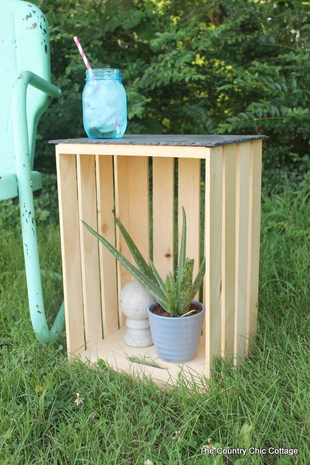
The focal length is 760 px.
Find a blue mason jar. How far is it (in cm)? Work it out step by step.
Location: (104, 104)
Opposite edges: (103, 68), (106, 137)
Span in pixels = √((106 − 103)² + (137 − 68)²) = 69 px
Real span ≈ 13.5 cm
Depth = focal length × real span / span in pixels = 760 × 13.5 / 69 = 148.7 cm
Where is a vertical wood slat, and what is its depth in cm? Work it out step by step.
Location: (213, 255)
Opposite edges: (208, 376), (213, 148)
Span in pixels = √((213 − 208)² + (376 − 148)²) = 228 px
Real span ≈ 41.5 cm
Depth = focal length × real span / span in pixels = 760 × 41.5 / 228 = 138.3 cm
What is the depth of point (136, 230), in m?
1.76
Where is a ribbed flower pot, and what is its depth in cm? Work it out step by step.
Location: (176, 334)
Opposite edges: (158, 356), (200, 303)
Span in pixels = √((200 − 158)² + (356 − 303)²) = 68 px
Real span ≈ 13.6 cm
Depth = focal length × real span / span in pixels = 760 × 13.6 / 68 = 152.0 cm
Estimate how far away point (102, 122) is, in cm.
148.1
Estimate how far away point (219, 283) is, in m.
1.43
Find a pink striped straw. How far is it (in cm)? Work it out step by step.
Location: (82, 52)
Opposite edges: (75, 36), (89, 68)
Span in pixels = √((89 − 75)² + (68 − 36)²) = 35 px
Real span ≈ 6.9 cm
Depth = focal length × real span / span in pixels = 760 × 6.9 / 35 = 149.8 cm
